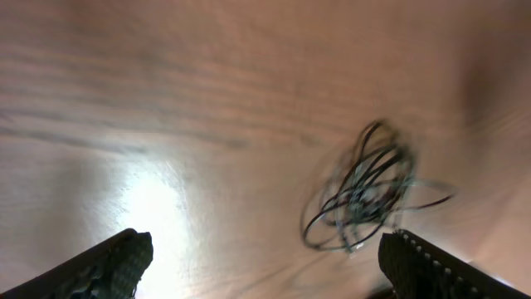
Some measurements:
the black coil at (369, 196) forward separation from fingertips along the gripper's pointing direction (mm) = 259
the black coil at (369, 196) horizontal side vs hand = right
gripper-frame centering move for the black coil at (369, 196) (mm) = 152 right / 166 down
